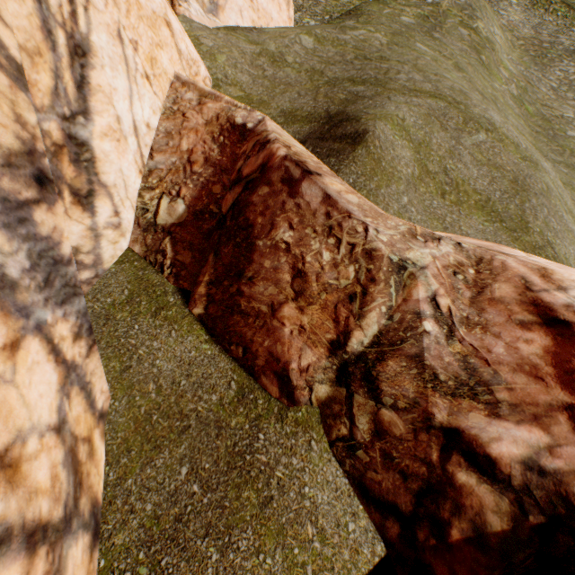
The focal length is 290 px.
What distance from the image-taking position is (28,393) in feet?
9.84

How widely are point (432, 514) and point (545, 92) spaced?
1315 inches

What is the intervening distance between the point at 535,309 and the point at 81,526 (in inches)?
250

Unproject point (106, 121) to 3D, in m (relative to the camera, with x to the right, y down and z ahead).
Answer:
(-3.74, -3.43, 5.95)

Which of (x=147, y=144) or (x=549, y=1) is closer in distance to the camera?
(x=147, y=144)

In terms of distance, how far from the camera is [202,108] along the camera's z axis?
7.99 m

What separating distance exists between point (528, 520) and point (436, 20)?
3021 centimetres

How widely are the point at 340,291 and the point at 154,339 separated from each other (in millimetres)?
3342

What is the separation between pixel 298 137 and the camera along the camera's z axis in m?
8.91

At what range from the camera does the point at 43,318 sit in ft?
11.2

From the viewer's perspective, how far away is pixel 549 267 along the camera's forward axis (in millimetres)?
4809

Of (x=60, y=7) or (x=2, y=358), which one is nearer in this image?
(x=2, y=358)

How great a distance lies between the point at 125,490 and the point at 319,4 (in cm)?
5602

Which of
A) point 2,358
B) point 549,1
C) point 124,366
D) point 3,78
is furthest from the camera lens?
point 549,1

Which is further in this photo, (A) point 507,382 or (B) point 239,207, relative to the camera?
(B) point 239,207

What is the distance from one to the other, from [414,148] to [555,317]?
5955mm

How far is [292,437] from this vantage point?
3.95 meters

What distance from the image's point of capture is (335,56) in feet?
43.8

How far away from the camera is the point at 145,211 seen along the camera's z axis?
265 inches

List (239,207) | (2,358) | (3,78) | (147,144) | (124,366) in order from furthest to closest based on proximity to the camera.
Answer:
(147,144) > (239,207) > (124,366) > (3,78) > (2,358)

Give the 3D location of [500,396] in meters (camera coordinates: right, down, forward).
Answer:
(2.64, 1.35, 3.55)

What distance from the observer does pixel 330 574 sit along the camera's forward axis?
304 cm

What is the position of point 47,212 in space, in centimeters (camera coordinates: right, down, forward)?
(-308, -96, 368)
